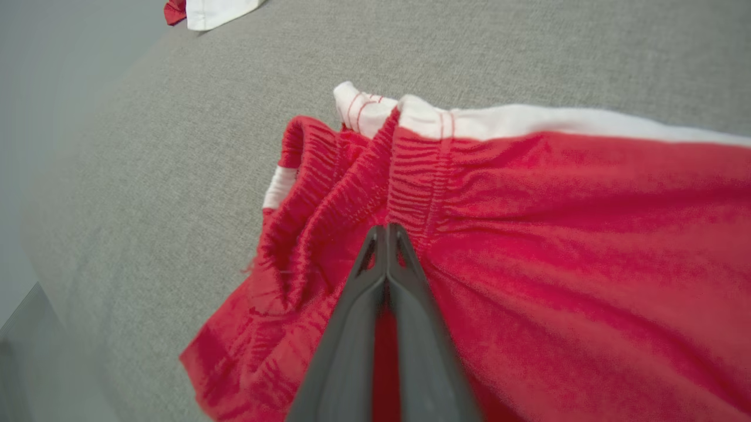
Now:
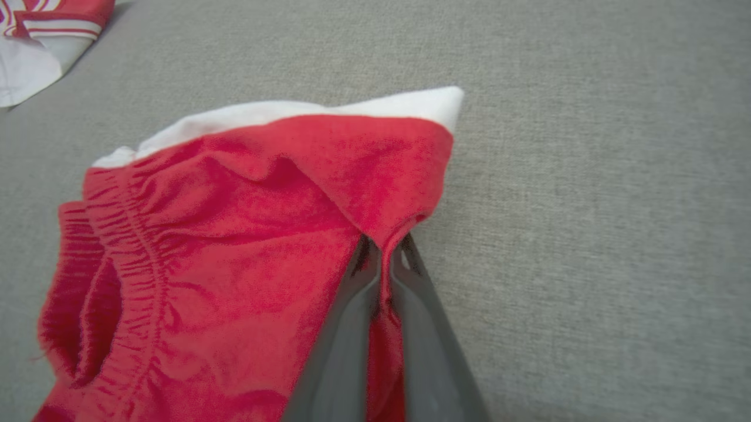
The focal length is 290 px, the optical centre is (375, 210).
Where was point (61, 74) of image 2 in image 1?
[256, 5]
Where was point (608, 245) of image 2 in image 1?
out of view
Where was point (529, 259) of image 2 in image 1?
out of view
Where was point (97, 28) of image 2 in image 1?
out of view
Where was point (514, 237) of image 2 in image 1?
out of view
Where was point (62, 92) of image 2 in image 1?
[259, 21]
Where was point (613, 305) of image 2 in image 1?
out of view
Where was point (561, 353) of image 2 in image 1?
out of view
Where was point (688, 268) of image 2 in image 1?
out of view
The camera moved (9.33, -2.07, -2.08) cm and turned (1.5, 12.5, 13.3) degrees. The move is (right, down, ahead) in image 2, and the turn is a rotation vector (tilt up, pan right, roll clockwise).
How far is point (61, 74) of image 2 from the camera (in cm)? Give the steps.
In image 1: (256, 5)
Lens distortion: too large to triangulate
Depth by eye ~ 26.1 cm
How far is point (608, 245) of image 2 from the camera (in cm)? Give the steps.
In image 1: out of view, so can't triangulate
Depth by eye ~ 10.9 cm
